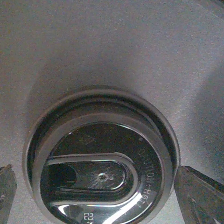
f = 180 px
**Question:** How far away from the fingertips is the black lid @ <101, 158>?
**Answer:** It's 1.5 cm.

